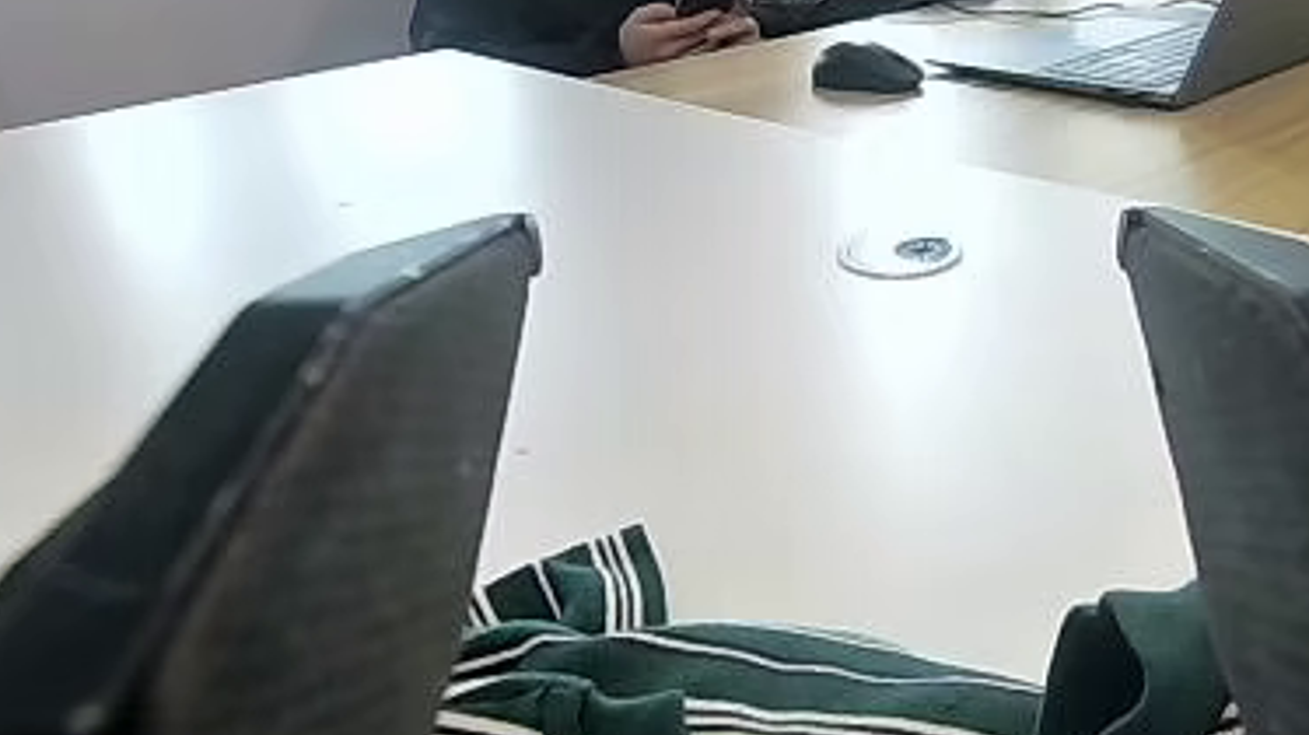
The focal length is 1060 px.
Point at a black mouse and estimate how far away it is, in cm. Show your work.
Position in the image: (862, 68)
Opposite edges: (817, 63), (922, 74)
Size in the image = sqrt((922 - 817)^2 + (74 - 63)^2) = 106 px
Physical size: about 8.9 cm
Depth = focal length * physical size / size in the image = 1060 * 8.9 / 106 = 89.0 cm
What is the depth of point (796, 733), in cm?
19.5
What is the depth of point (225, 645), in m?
0.057
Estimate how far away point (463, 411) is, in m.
0.087
